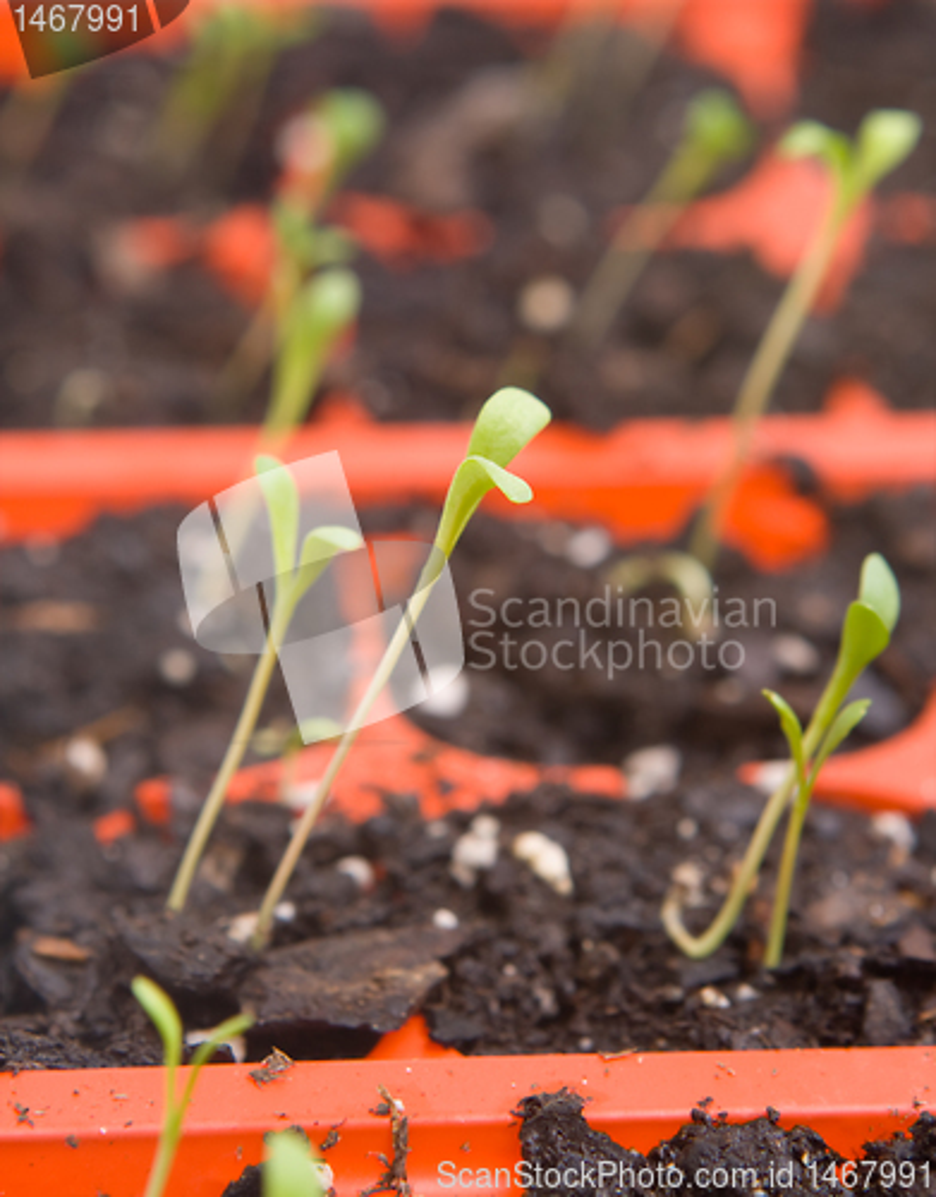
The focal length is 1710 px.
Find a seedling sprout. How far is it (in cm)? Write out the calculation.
Pixel: (460, 508)
Edge pixels: (254, 944), (527, 393)
Size in the image = sqrt((527 - 254)^2 + (944 - 393)^2) = 615 px
True size ≈ 3.5 cm
Distance = focal length * true size / size in the image = 1710 * 3.5 / 615 = 9.7 cm
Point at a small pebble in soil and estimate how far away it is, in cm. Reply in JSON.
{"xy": [475, 851], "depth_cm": 12.4}
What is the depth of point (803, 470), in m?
0.17
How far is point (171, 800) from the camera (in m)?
0.13
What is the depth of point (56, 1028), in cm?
11.0
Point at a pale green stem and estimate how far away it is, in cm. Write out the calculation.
Pixel: (767, 379)
Edge pixels: (695, 556), (839, 197)
Size in the image = sqrt((839 - 695)^2 + (556 - 197)^2) = 387 px
True size ≈ 3.3 cm
Distance = focal length * true size / size in the image = 1710 * 3.3 / 387 = 14.6 cm
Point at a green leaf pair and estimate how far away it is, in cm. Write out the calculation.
Pixel: (491, 460)
Edge pixels: (441, 549), (527, 393)
Size in the image = sqrt((527 - 441)^2 + (549 - 393)^2) = 178 px
True size ≈ 1.0 cm
Distance = focal length * true size / size in the image = 1710 * 1.0 / 178 = 9.6 cm
